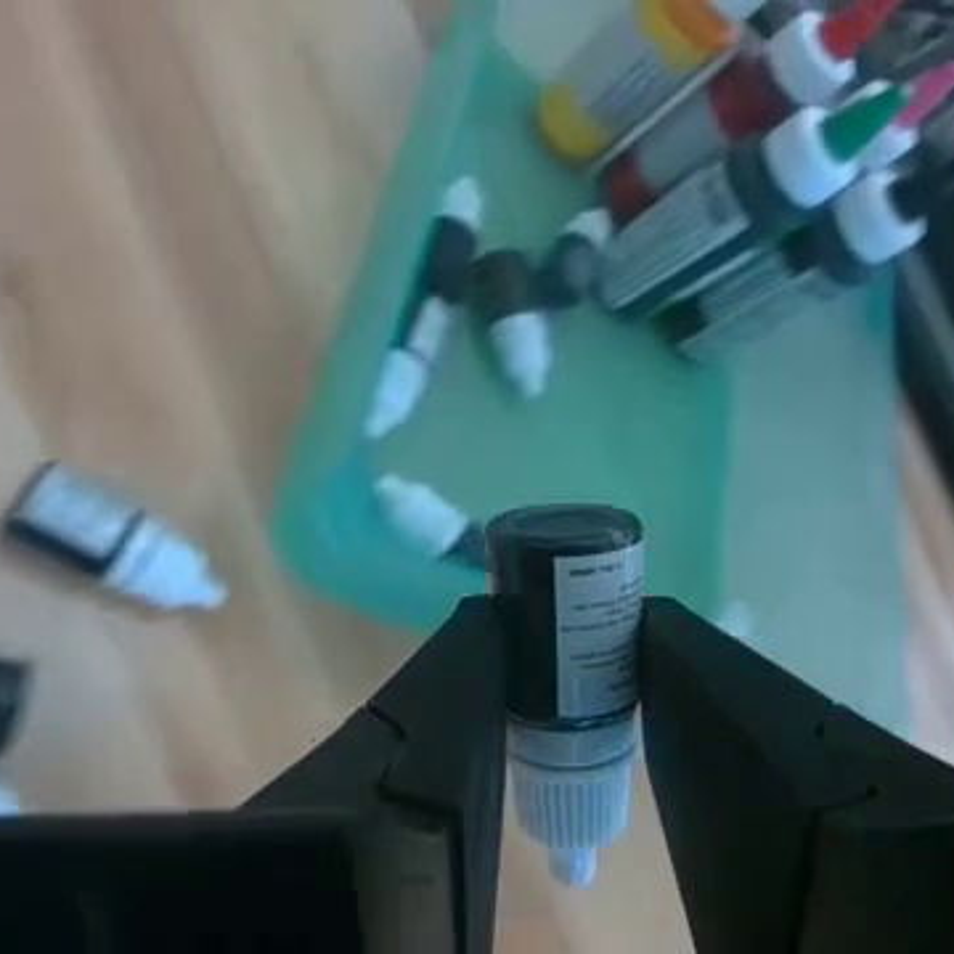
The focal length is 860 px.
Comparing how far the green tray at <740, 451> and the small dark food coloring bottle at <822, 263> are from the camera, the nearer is the small dark food coloring bottle.
